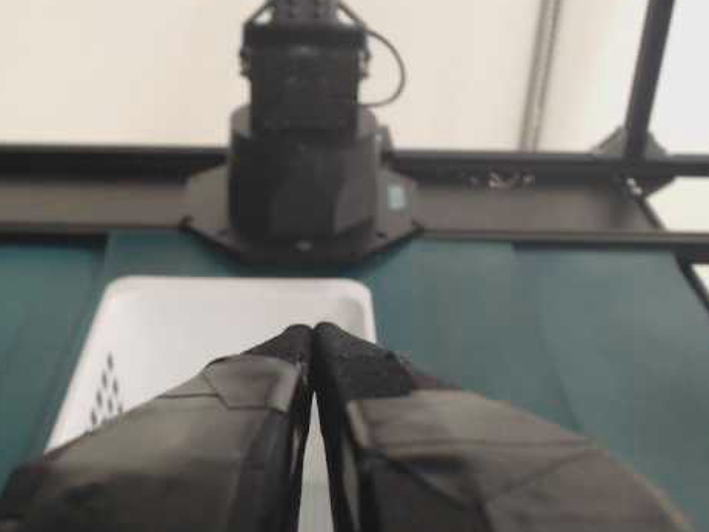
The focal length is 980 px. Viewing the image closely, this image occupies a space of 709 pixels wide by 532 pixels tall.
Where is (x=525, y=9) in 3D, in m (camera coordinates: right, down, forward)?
(0.184, -0.276, 1.071)

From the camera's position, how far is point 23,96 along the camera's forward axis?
1119 mm

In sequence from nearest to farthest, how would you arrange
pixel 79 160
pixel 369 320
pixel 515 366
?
pixel 369 320 → pixel 515 366 → pixel 79 160

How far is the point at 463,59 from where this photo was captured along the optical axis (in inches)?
43.21

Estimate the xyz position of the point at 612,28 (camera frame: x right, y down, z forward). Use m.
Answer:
(0.281, -0.258, 1.083)

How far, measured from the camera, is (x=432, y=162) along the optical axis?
0.832m

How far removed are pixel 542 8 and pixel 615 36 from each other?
8.9cm

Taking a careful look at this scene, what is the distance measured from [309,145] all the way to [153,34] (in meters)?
0.502

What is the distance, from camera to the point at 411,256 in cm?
72.6

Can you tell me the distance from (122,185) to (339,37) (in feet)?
0.866

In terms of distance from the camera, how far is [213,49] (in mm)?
1086

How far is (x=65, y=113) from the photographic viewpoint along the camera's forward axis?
1.128 m

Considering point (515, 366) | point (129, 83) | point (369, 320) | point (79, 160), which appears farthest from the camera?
point (129, 83)

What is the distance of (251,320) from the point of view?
0.493 m

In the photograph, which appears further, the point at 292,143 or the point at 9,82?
the point at 9,82

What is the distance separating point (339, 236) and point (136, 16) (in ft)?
1.667

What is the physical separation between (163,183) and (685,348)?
419 mm

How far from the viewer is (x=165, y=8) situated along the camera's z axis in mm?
1062

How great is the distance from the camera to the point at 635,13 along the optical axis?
1.074m

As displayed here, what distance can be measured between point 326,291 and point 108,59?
0.706 metres

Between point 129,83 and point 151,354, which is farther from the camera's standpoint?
point 129,83

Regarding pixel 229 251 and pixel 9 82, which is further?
pixel 9 82

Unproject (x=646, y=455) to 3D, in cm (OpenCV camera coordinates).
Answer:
(16.5, 10.7, 55.7)
